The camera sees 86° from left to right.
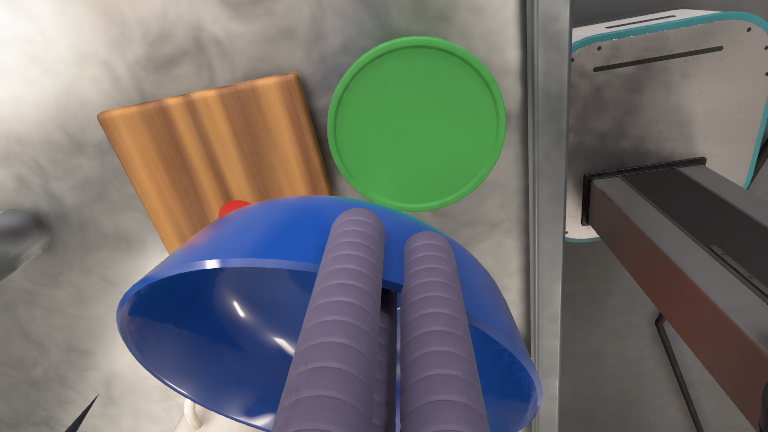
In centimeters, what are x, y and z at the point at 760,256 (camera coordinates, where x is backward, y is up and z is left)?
(-64.6, -6.3, -58.5)

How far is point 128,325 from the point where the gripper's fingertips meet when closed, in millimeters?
105

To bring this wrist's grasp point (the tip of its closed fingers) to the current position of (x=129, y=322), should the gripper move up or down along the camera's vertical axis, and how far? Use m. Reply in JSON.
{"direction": "down", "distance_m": 0.029}

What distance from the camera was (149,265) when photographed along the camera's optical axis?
443 millimetres

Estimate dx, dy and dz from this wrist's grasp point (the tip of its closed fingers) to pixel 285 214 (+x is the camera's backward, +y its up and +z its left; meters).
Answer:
(0.004, 0.012, 0.033)

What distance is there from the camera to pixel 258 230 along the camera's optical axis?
0.423ft

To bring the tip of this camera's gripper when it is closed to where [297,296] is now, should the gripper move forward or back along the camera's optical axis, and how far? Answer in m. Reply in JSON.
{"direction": "forward", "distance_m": 0.092}

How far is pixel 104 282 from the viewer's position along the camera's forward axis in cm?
45.6

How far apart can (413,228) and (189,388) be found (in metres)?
0.149

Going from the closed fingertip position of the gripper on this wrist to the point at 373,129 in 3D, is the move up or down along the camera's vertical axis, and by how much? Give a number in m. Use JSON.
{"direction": "up", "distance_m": 0.076}

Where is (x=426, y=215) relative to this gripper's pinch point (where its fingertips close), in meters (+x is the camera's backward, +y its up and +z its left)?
(-0.262, 0.012, -0.040)

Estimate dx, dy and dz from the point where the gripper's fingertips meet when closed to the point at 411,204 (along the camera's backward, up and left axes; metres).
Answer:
(-0.203, 0.021, -0.022)

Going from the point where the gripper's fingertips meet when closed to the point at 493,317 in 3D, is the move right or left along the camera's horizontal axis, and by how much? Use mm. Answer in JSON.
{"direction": "right", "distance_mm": 33}

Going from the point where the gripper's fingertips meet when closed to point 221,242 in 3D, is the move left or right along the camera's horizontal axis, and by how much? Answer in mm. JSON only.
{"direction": "left", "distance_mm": 51}

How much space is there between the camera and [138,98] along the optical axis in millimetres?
357

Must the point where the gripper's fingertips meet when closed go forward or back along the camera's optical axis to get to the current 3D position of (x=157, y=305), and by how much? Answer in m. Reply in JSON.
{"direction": "forward", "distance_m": 0.032}

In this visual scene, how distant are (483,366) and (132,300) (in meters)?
0.154

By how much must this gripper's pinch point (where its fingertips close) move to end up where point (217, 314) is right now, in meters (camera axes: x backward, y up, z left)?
(-0.075, -0.040, 0.087)

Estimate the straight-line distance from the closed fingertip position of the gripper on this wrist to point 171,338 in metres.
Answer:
0.121
